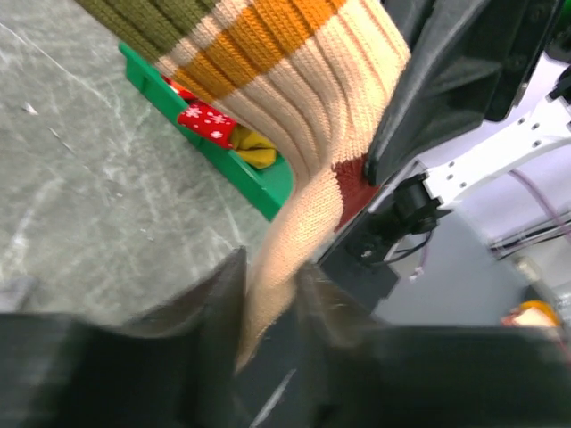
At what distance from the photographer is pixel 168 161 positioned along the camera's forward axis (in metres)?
0.519

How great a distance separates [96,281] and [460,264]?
0.681 meters

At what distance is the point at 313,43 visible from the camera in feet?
0.323

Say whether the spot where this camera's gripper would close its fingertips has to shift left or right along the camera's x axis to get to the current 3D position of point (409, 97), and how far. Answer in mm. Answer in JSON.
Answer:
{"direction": "right", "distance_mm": 45}

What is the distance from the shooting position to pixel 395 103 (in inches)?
4.33

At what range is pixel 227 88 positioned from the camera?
0.114 metres

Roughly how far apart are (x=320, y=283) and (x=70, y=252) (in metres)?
0.391

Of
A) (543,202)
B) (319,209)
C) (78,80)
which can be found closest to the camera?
(319,209)

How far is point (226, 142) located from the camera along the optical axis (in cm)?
48.4

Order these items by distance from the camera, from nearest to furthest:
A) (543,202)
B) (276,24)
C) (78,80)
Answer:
(276,24) → (78,80) → (543,202)

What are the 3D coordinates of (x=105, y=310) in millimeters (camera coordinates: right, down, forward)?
(-200, 106, 388)

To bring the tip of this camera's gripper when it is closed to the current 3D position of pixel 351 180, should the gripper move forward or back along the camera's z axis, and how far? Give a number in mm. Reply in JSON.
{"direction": "back", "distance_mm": 34}

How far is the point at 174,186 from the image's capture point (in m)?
0.504

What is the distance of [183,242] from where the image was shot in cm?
47.1

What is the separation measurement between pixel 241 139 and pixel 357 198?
46.3 centimetres

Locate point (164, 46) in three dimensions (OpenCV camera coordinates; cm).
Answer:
(-3.6, -5.0, 10.3)

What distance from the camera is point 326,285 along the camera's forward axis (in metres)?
0.103

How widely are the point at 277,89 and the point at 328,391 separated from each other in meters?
0.088

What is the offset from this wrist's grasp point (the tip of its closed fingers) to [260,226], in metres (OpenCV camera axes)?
(-0.030, -0.001, 0.393)

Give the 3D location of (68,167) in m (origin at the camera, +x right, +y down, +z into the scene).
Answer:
(-0.278, -0.063, 0.445)

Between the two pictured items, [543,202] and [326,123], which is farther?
[543,202]

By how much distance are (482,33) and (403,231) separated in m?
0.490

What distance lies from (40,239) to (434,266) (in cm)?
65.5

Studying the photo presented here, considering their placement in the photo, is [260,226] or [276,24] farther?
[260,226]

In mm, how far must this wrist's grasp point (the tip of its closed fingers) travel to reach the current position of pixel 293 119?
60

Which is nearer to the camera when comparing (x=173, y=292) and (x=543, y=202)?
(x=173, y=292)

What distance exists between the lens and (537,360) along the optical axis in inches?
1.24
